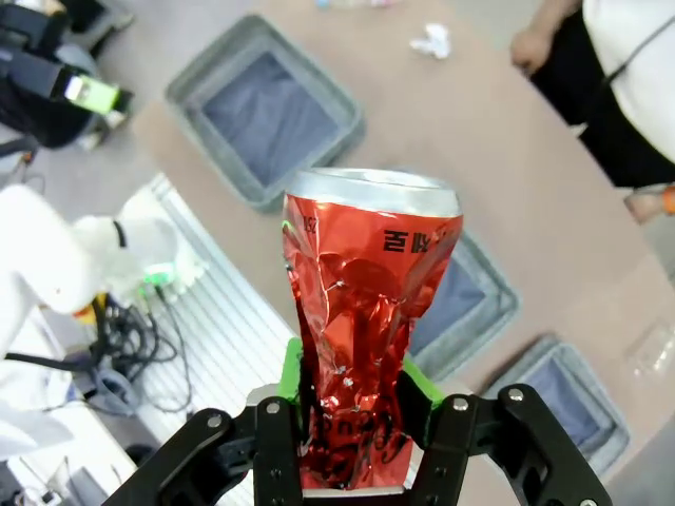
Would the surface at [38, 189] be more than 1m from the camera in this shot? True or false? True.
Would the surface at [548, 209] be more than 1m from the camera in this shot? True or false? False.
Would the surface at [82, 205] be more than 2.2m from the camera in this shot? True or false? False.
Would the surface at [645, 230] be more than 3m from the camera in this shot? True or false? False.
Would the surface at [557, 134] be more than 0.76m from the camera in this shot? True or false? False.
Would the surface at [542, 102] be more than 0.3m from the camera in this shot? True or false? True.
